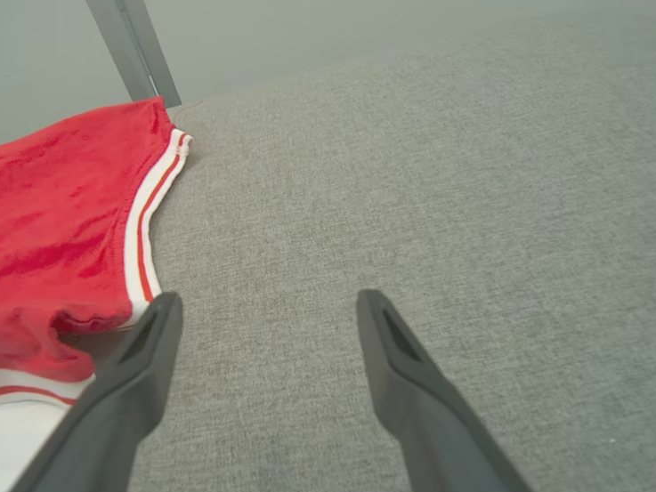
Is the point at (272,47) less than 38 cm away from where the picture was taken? no
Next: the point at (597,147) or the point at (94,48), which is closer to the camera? point at (597,147)
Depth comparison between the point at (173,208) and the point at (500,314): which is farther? point at (173,208)
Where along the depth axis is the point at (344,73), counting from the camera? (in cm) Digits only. 36.3
